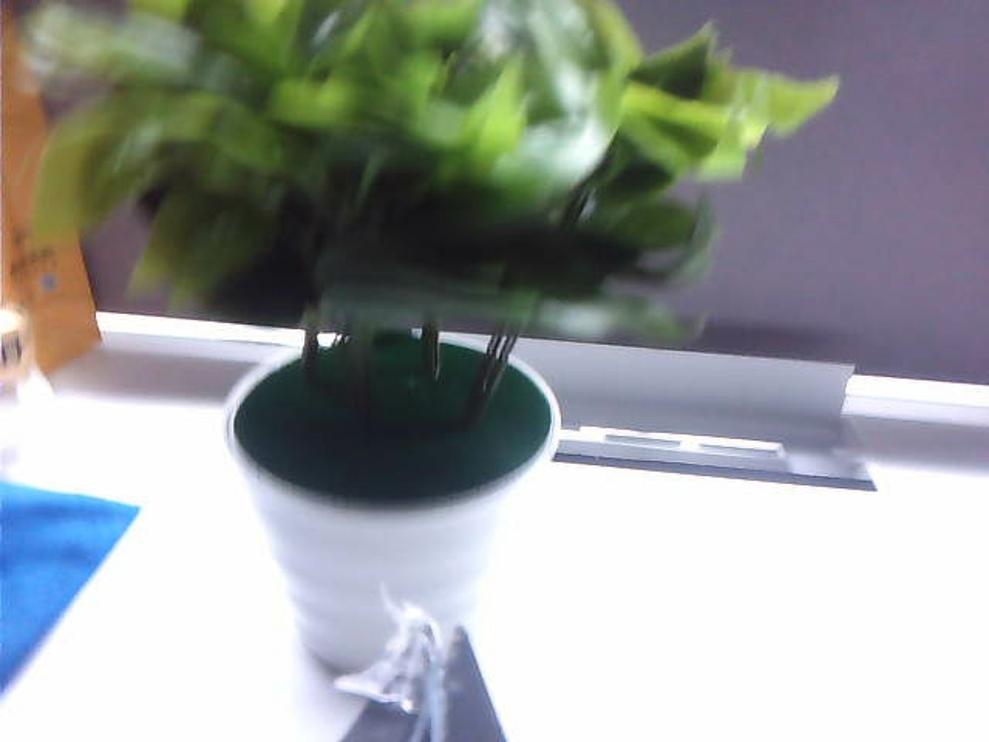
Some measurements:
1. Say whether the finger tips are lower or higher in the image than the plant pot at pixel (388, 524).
In the image, the finger tips appear lower than the plant pot at pixel (388, 524).
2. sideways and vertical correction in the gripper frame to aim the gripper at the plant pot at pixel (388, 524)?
Go 4.0 cm left and 10.9 cm down.
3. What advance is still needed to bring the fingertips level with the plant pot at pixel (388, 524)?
15.1 cm or so.
